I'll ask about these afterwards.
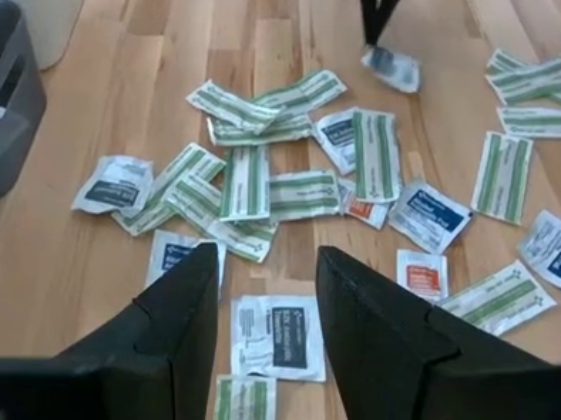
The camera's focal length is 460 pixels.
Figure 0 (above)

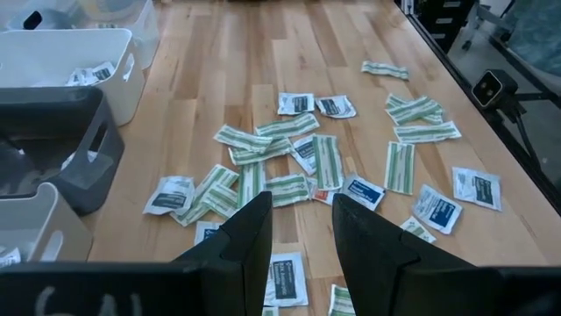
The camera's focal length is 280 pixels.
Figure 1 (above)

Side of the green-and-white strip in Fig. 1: right.
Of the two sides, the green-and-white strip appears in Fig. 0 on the right.
